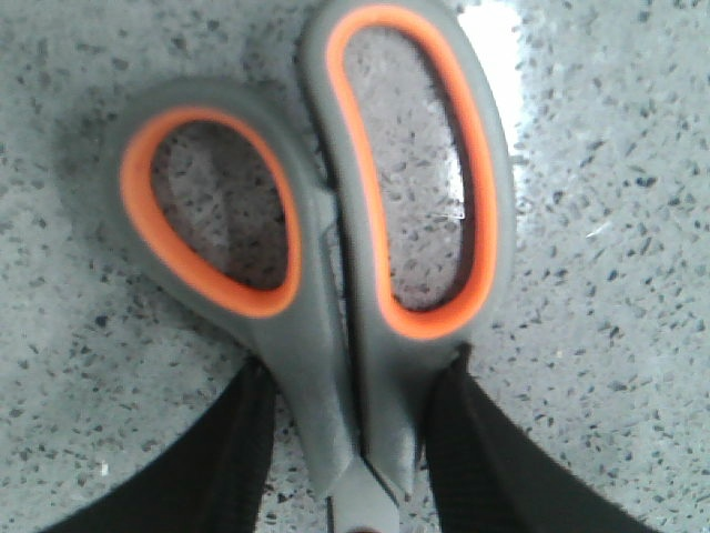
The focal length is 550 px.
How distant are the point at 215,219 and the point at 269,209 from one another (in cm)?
1.2

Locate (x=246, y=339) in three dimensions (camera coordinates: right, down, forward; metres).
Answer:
(-0.023, 0.020, 0.114)

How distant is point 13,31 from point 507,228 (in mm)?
107

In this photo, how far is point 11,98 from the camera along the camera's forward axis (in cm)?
11.3

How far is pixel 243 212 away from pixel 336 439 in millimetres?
53

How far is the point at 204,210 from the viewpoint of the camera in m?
0.118

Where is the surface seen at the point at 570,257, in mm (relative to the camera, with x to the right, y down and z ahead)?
(47, 3, 120)

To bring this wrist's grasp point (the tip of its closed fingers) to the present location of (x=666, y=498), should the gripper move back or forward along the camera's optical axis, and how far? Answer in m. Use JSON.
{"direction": "forward", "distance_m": 0.018}

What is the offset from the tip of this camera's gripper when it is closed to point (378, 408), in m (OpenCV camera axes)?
(0.005, 0.002, 0.000)

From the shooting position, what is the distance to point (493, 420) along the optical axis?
0.089 metres

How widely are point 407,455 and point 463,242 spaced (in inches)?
1.90

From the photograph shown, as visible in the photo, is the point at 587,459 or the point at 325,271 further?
the point at 587,459

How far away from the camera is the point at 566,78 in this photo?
0.111m

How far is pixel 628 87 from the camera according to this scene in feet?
0.367

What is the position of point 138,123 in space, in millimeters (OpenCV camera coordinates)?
(-42, -23, 107)

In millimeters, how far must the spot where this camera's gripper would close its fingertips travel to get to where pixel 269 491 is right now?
38

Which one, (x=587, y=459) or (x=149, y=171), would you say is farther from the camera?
(x=587, y=459)

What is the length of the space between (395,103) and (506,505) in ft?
0.250

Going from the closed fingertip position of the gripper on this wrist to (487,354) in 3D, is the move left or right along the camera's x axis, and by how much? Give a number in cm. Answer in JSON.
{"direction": "right", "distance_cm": 3.1}

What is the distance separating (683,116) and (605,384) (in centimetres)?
6.1

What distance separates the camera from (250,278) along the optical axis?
0.399 feet

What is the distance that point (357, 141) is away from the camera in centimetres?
10.6

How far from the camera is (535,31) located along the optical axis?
0.359 ft

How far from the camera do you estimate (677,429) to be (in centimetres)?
13.0
